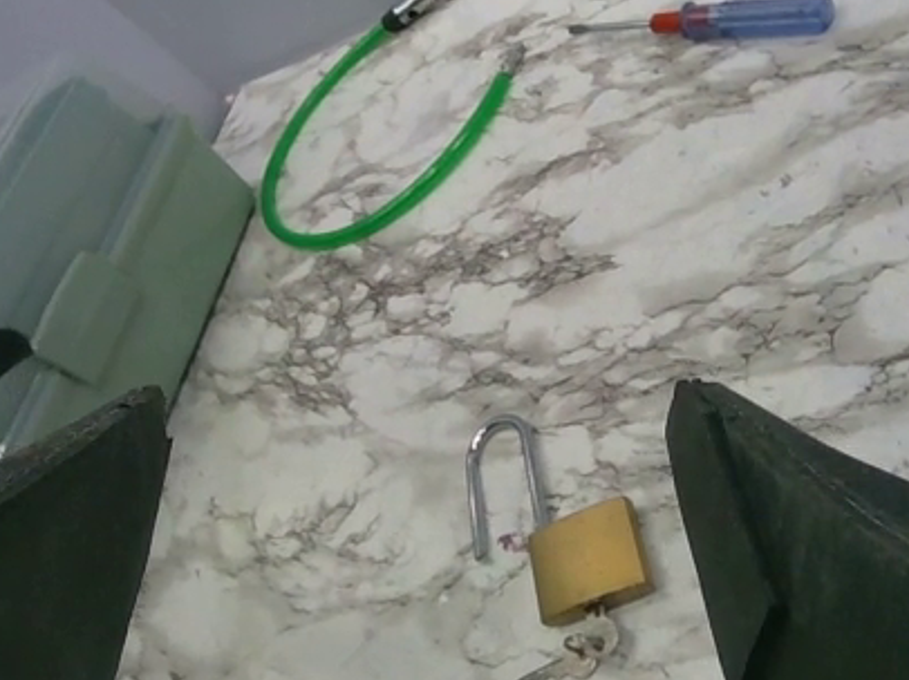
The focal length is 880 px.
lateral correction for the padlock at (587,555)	67 mm right
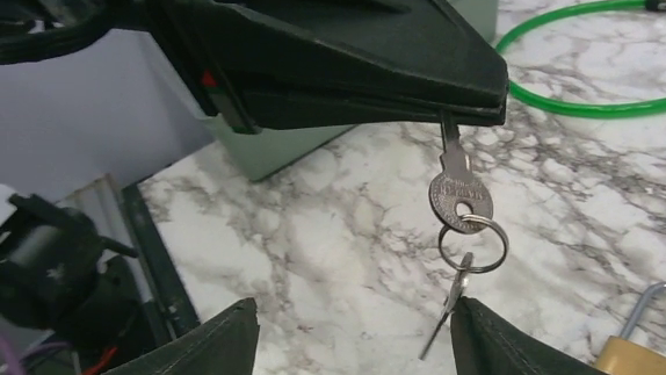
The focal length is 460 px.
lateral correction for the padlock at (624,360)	175 mm right
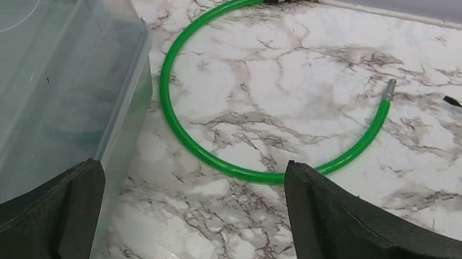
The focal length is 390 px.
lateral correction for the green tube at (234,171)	33 mm right
